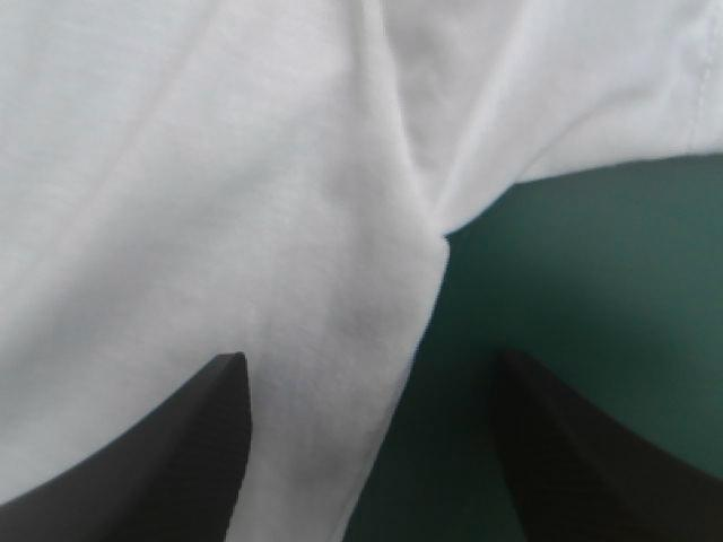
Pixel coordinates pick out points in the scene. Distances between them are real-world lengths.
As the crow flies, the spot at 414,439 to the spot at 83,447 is 8 centimetres.
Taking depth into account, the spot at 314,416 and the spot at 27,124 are 9 centimetres apart.
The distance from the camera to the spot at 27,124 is 13 centimetres.
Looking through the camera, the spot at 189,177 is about 12 centimetres away.
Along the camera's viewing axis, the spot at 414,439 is 13 centimetres out.
